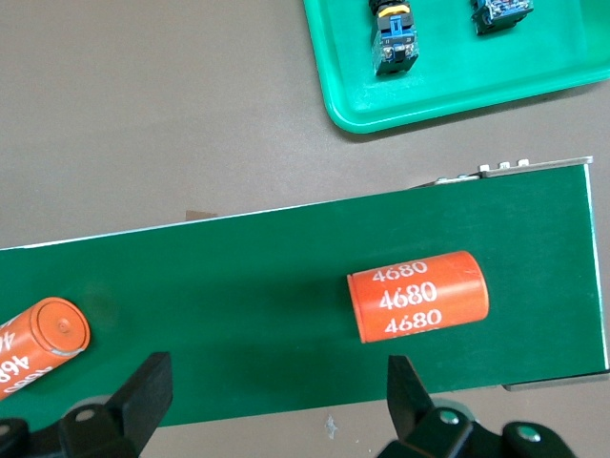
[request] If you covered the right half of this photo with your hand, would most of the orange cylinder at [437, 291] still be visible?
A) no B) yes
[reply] A
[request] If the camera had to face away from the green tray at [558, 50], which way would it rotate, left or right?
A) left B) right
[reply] A
